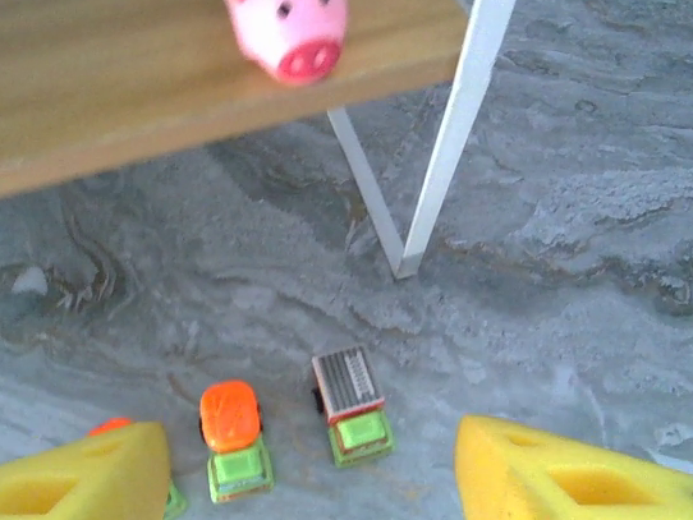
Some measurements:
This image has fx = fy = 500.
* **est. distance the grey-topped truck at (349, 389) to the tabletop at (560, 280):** 145 millimetres
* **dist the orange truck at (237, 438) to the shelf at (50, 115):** 149 millimetres
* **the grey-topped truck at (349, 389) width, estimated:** 27 millimetres
